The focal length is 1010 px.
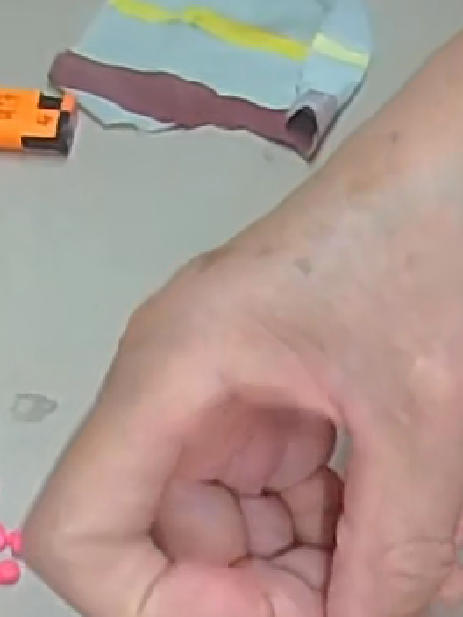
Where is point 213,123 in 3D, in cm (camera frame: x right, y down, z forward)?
(-0.7, -7.0, 39.3)

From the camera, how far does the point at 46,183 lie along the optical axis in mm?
373

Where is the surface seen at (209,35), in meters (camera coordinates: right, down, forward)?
(-0.009, -0.112, 0.429)

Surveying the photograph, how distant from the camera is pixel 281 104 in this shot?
40.5 cm

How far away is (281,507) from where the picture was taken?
212 mm

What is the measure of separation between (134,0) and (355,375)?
11.83 inches

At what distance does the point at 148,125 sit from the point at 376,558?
9.79 inches

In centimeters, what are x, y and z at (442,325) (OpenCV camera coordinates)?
(3.7, 0.3, 17.8)

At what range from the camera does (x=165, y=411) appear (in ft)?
0.56

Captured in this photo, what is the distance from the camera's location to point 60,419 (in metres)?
0.31

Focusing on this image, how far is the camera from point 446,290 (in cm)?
18.0

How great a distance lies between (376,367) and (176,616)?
55 millimetres

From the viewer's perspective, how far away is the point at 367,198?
18.7cm

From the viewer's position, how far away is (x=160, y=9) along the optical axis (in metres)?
0.44

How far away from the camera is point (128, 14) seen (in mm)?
437
